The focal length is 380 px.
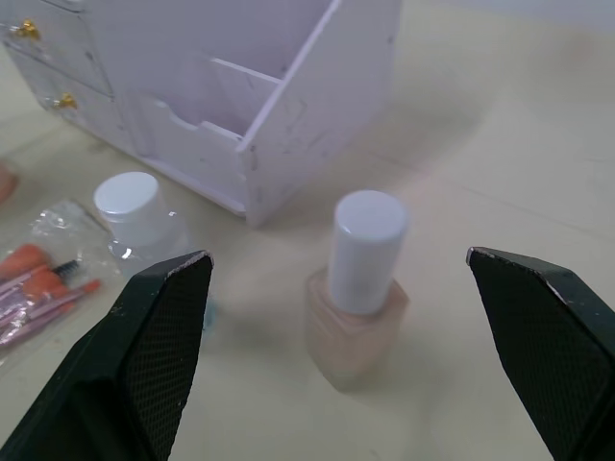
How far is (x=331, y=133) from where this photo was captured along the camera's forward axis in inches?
11.50

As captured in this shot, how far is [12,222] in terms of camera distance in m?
0.265

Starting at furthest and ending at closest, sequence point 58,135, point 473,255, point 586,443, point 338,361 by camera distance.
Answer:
point 58,135, point 338,361, point 473,255, point 586,443

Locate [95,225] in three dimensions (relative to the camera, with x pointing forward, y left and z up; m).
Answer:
(0.264, 0.151, 0.001)

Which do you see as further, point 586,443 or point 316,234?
point 316,234

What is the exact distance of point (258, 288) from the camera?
0.231 metres

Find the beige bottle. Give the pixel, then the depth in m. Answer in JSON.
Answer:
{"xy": [356, 306], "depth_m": 0.145}

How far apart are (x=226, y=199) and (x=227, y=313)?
0.083m

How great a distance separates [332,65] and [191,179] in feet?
0.418

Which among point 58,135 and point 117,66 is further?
point 58,135

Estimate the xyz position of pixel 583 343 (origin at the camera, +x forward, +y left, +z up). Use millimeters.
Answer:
(61, -45, -19)

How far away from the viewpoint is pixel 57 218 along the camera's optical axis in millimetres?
268

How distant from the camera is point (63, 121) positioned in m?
0.349

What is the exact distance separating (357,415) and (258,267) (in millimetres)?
105

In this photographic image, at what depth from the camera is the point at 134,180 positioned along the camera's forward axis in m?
0.141

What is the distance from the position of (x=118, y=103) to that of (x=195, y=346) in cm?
23.4

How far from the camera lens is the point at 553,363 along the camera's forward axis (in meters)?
0.069

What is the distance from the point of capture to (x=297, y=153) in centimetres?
26.0
